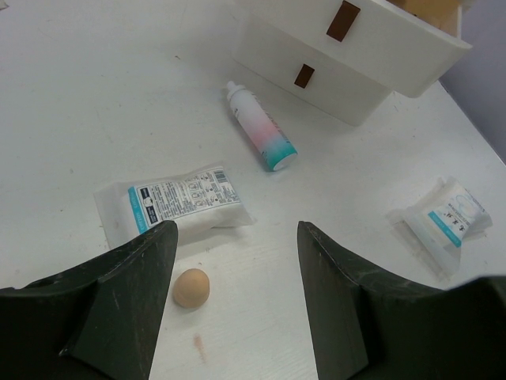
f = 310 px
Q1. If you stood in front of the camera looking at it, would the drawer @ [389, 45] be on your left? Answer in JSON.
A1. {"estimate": "yes"}

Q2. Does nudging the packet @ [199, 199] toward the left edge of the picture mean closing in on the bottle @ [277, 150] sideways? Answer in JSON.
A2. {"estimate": "no"}

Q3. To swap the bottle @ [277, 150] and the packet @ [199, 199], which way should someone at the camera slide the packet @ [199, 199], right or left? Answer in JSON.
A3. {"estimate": "right"}

